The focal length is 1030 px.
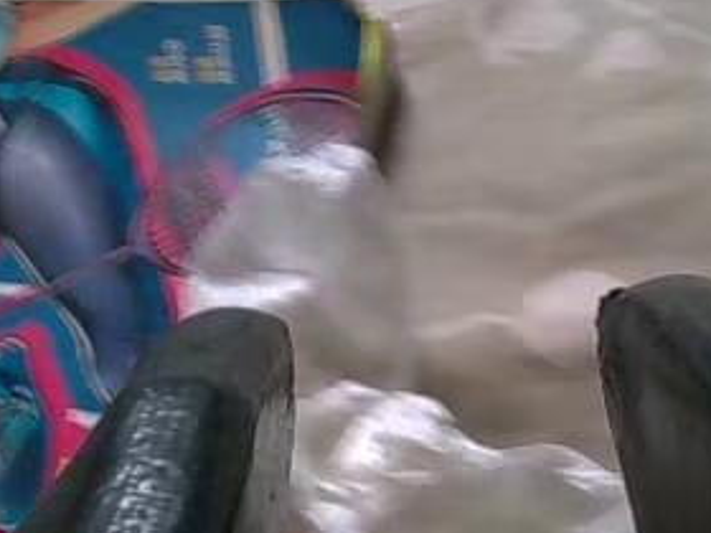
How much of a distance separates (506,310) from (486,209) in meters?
0.023

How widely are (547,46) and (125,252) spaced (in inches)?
3.65

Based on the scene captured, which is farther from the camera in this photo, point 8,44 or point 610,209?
point 8,44

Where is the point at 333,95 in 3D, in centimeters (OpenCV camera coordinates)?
(-0.4, -3.2, 19.6)

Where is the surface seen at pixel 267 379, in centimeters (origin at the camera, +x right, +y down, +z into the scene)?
(-0.7, 1.0, 8.7)

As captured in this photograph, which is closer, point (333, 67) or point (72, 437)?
point (72, 437)

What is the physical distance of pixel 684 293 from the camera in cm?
9.3

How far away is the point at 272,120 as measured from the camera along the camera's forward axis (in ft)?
0.644

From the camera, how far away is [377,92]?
19.9 centimetres

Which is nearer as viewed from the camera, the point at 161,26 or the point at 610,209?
the point at 610,209

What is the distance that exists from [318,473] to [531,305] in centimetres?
5.2

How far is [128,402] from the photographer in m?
0.076

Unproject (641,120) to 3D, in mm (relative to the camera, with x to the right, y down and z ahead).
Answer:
(54, -27, 191)

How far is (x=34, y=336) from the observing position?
0.592 ft

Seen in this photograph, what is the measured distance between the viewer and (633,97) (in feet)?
0.639

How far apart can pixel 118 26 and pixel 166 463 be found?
17.0cm

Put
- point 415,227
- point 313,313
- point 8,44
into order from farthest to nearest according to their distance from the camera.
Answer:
point 8,44
point 415,227
point 313,313

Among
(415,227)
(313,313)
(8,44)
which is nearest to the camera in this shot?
(313,313)

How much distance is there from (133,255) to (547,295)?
74 mm

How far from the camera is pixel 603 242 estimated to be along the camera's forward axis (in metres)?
0.178

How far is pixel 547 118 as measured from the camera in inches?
7.75

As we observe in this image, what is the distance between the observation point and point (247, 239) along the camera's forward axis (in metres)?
0.160

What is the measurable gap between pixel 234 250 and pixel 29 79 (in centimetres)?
8.5
